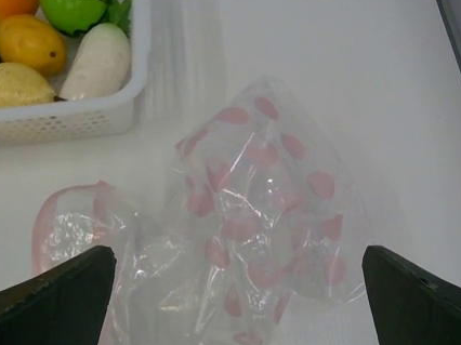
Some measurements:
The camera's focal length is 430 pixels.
Operator: Along the approach axis only, how far from the fingertips to the yellow fruit at 25,40, in millimeters? Just the number.
Robot: 333
Operator: Work out how far left or right the yellow fruit at 25,40 is from the claw. (in millimeters)
Robot: 231 to the left
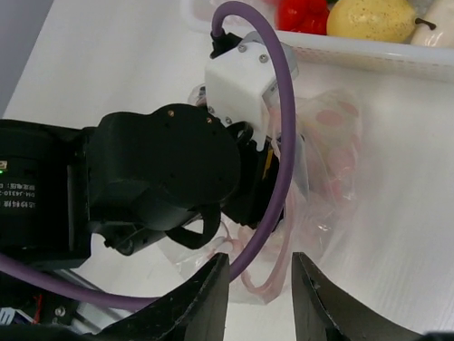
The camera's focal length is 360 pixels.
Operator: Along the approach axis only, how far from the fingertips to the yellow fruit at 368,14, in millimeters? Just the number.
Robot: 280
Operator: Work out how far left or right the yellow fruit at 368,14 is from the claw. (in millimeters)
Robot: 101 to the right
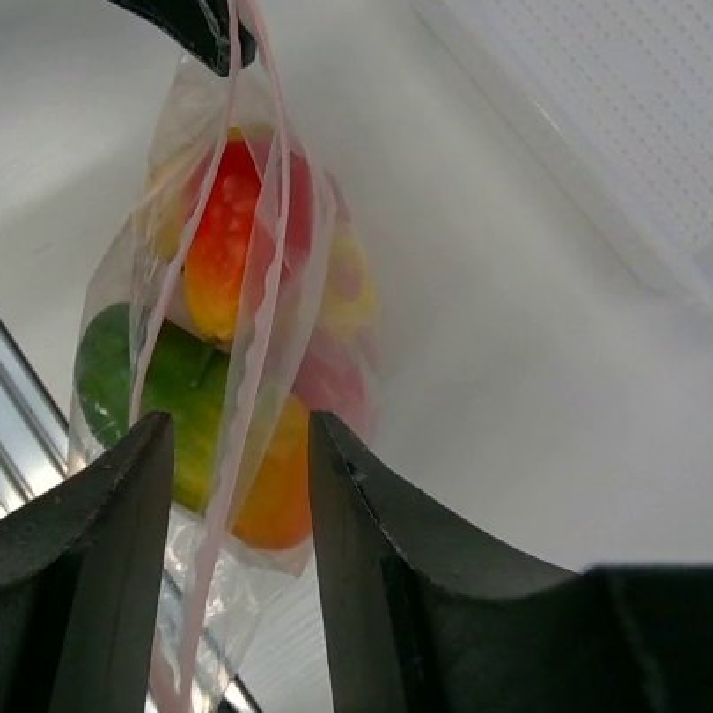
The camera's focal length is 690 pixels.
Operator: Along the approach axis only, how far from the fingertips to the food at 187,375, in millimeters? Just the number.
Robot: 74
Operator: Work out how far left or right the food at 187,375 is from the claw. (in millimeters)
Robot: 22 to the left
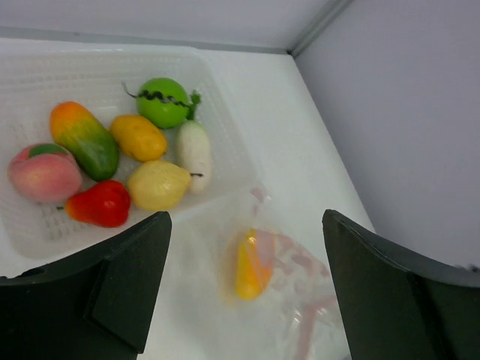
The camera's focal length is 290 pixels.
Operator: Along the approach axis only, how far from the fingertips to the yellow fake food at 253,273, in millimeters? Just the number.
Robot: 108
Operator: Work out how far left or right the yellow fruit at 157,185 is from the claw. (in millimeters)
Robot: 121 to the left
